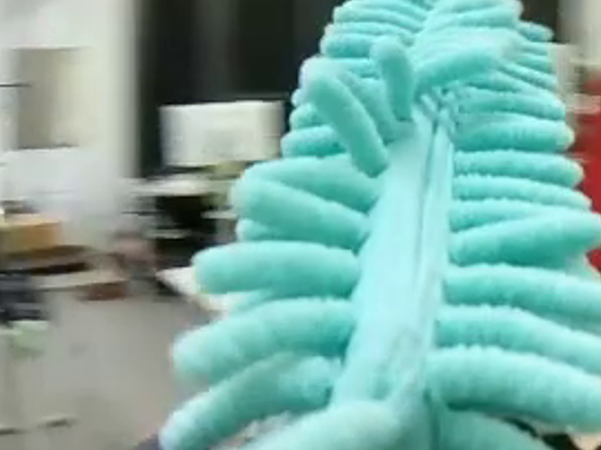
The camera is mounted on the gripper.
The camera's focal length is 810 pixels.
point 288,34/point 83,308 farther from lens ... point 288,34
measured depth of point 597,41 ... 6.61m
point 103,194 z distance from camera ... 5.83m
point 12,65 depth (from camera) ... 5.38m
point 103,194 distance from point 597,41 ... 4.38m
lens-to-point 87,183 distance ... 5.75m
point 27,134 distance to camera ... 5.50m
